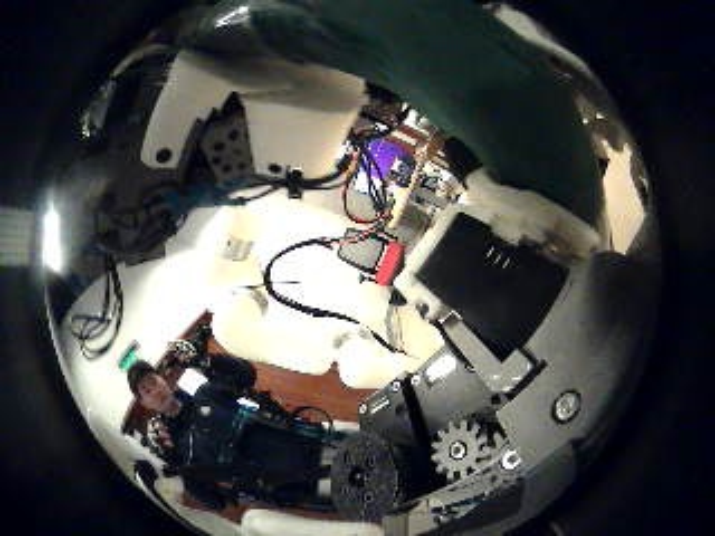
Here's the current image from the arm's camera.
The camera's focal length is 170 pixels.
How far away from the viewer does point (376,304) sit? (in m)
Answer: About 2.15 m.
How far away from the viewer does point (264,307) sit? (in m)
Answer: About 0.33 m.
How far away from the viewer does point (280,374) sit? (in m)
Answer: About 1.34 m.
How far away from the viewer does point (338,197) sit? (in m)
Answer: About 2.31 m.
